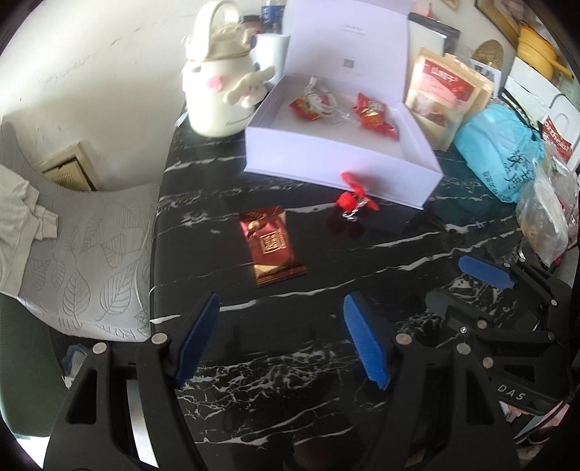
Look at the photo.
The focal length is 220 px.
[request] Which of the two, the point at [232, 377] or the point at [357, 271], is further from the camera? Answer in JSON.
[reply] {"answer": "point at [357, 271]"}
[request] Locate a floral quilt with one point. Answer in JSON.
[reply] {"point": null}
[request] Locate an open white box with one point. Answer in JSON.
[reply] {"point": [337, 159]}
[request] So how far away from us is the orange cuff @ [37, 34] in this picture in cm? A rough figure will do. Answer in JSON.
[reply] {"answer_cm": null}
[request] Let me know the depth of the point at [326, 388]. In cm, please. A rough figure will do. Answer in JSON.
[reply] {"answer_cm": 13}
